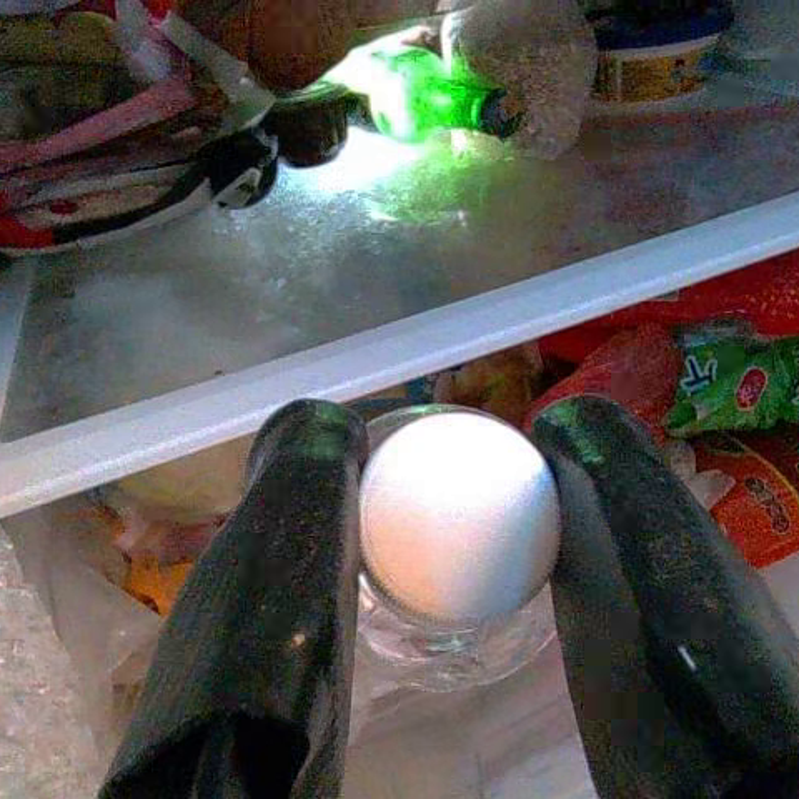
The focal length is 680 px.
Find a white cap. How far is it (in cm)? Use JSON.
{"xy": [458, 491], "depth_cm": 8.6}
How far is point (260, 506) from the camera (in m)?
0.073
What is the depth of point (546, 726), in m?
0.534
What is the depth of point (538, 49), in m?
0.441
